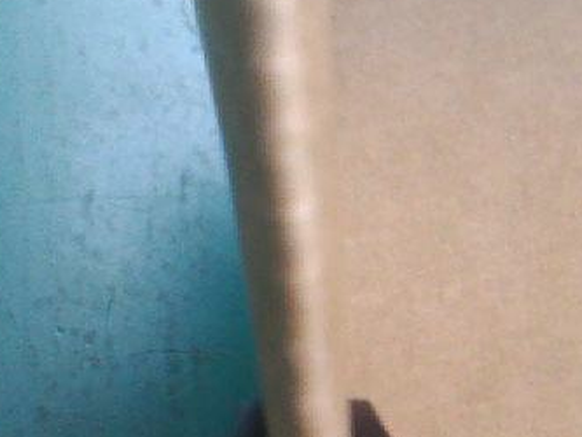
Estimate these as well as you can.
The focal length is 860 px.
Q1. What depth would a depth sensor at the camera report for the point at (65, 320), in mm? Just the number.
A1. 288

Q2. Please estimate how far the point at (53, 27) lies from the point at (170, 310). I need it in mm. Just the number.
A2. 107

Q3. Tell me how far into the scene the point at (53, 27) sits, measured from the camera. I need it in mm. Just the number.
A3. 304

Q4. What depth does the camera see the point at (170, 310) at, in mm? Just the number.
A4. 294

Q5. How far back from the lens is the point at (23, 357), in mm? Just the number.
A5. 284

Q6. what is distance between the point at (65, 320) and the point at (90, 60)
I need it in mm. Just the number.
A6. 91

